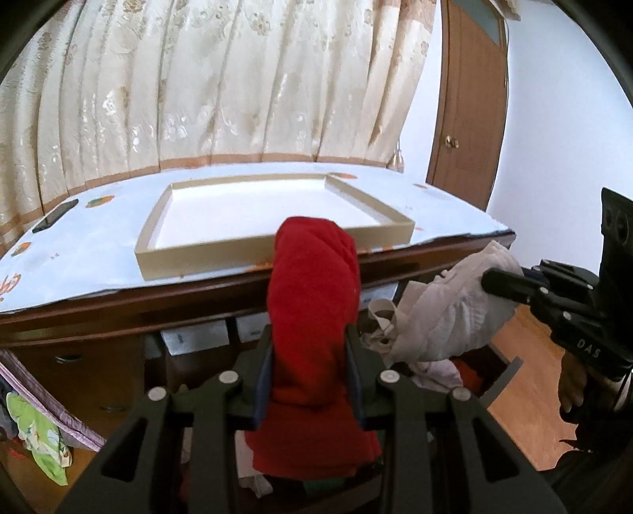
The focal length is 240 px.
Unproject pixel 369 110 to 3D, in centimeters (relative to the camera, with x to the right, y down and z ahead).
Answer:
(20.9, -55.4, 68.8)

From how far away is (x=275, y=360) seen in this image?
0.327 ft

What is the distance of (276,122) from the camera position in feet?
2.068

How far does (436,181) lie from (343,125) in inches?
27.19

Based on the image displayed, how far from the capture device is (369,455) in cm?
8.2

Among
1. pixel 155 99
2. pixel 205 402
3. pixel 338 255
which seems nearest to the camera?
pixel 205 402

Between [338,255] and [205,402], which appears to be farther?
[338,255]

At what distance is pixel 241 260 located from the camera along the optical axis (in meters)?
0.210

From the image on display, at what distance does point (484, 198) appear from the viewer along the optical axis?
4.557ft

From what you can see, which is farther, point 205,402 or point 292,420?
point 292,420

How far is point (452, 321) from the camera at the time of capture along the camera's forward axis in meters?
0.145

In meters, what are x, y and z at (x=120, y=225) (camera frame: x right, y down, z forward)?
(-0.281, -0.067, 0.273)

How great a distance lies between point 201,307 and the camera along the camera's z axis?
21.2cm

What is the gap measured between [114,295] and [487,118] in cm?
184.8

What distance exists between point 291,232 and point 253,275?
89 mm

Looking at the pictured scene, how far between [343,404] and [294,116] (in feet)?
2.496

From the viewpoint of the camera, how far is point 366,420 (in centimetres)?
6.4
